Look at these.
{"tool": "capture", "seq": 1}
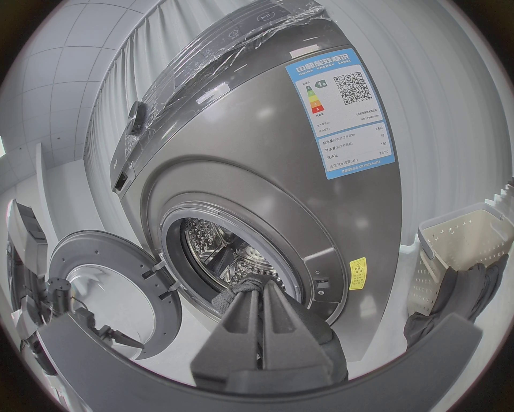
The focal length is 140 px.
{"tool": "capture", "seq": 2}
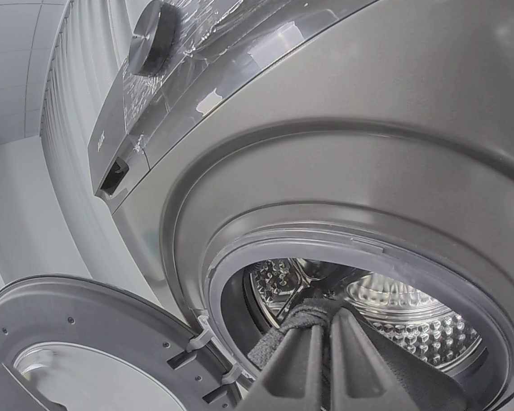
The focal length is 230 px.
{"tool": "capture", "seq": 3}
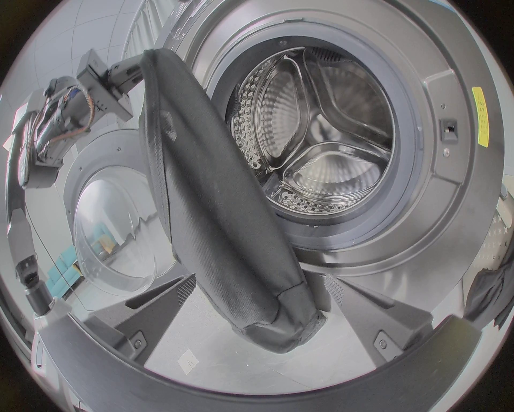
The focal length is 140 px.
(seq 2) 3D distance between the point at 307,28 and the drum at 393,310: 0.494 m
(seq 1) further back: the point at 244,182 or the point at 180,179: The point at 180,179
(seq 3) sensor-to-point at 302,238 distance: 0.238 m
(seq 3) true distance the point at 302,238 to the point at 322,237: 0.039 m
